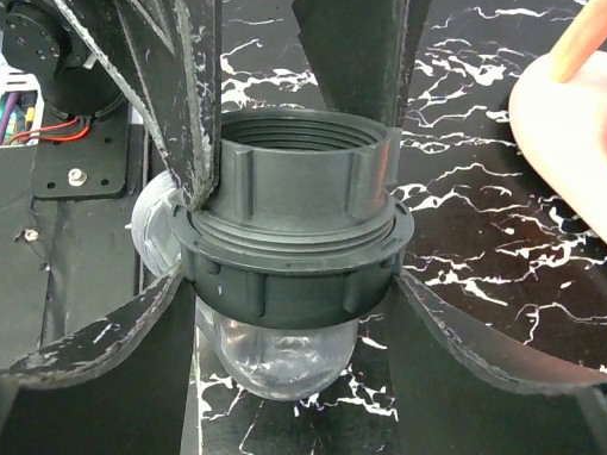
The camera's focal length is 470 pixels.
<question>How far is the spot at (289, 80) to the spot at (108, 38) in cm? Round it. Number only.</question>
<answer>33</answer>
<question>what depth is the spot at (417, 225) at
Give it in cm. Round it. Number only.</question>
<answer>38</answer>
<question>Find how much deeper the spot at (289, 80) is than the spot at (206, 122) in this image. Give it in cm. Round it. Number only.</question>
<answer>33</answer>
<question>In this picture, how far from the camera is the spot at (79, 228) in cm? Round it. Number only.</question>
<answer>35</answer>
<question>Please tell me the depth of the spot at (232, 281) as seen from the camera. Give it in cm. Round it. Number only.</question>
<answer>12</answer>
